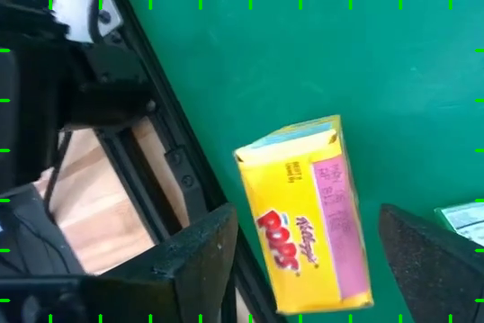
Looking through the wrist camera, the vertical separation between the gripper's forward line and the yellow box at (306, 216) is 0.3 in down.
